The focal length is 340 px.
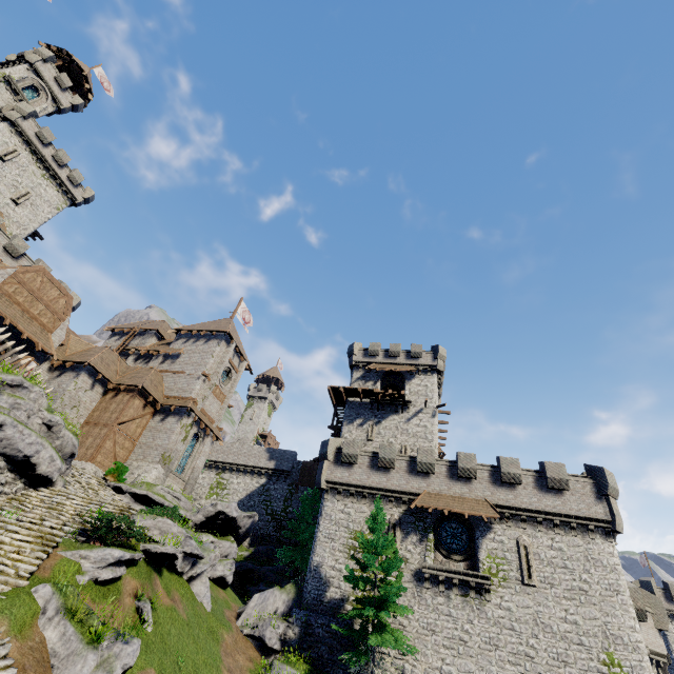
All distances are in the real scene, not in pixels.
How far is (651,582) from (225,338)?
61.0 metres

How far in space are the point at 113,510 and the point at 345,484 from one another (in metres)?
15.6

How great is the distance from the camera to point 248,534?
3061 cm

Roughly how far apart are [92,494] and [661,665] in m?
37.9

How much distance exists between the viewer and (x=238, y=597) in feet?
90.9

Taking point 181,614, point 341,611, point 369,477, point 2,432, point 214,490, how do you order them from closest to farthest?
point 2,432
point 181,614
point 341,611
point 369,477
point 214,490

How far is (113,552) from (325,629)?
47.8 feet

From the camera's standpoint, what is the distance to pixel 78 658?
923cm

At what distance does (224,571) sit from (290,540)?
12839 millimetres

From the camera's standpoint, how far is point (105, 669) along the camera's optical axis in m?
9.40

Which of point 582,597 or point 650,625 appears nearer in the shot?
point 582,597

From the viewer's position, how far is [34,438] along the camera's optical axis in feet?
51.8

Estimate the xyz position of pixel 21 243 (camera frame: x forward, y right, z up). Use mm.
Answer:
(34656, -32436, 9585)

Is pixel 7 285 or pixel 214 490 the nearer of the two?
pixel 7 285

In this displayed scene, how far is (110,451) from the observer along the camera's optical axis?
85.6 feet

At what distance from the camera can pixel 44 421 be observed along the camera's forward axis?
16875 millimetres

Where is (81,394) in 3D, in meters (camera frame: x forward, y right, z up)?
(26.86, -20.35, -4.57)

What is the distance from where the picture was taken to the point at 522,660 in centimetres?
1886

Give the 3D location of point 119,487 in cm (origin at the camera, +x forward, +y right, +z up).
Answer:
(2348, -1515, -1046)

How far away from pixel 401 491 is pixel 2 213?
5109 cm

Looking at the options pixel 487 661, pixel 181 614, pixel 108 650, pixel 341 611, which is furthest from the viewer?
pixel 341 611

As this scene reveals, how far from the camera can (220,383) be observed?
34844 millimetres

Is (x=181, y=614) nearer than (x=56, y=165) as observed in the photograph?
Yes
